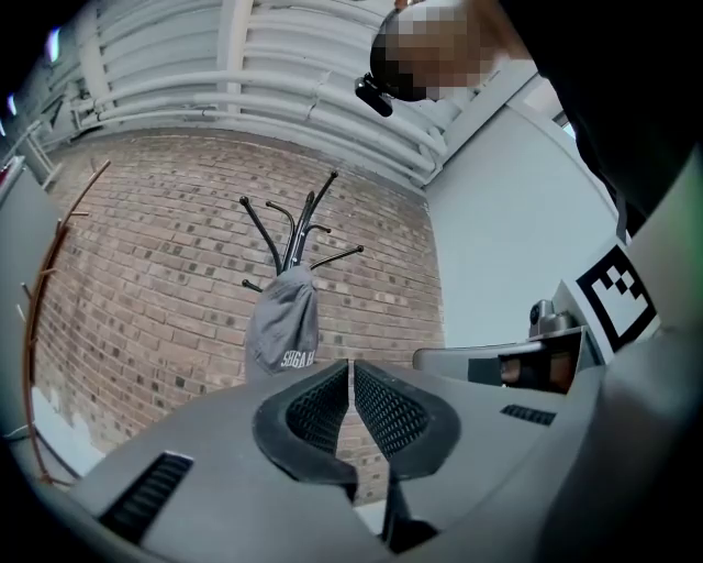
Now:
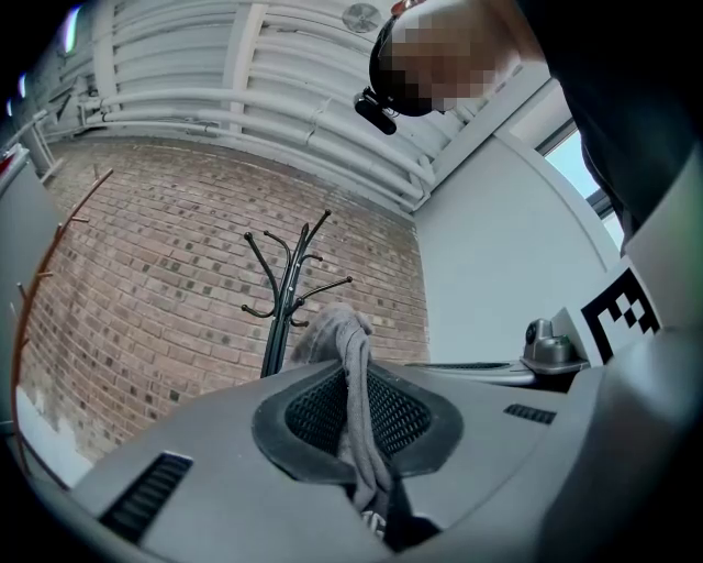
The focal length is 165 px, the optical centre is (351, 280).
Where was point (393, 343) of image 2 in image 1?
[406, 322]
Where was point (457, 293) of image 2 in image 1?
[473, 270]
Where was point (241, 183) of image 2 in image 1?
[241, 162]
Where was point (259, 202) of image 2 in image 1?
[261, 180]
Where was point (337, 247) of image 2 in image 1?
[345, 222]
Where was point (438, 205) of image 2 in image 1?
[451, 178]
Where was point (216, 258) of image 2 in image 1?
[219, 239]
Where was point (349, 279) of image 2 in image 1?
[359, 250]
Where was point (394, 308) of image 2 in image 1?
[407, 286]
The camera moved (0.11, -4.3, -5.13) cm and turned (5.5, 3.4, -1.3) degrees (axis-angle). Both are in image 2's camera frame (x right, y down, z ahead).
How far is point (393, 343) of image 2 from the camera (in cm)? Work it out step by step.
Same point in image 1: (406, 322)
Lens distortion: small
Corrected for the turn = (406, 322) rotated by (-5.5, -3.4, 1.3) degrees = (396, 340)
Parallax in x = 396 - 393 = 3 px, too small to triangulate
Depth ~ 92.2 cm
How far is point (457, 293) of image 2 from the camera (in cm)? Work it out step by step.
Same point in image 1: (473, 270)
Lens distortion: too large to triangulate
Depth ~ 99.9 cm
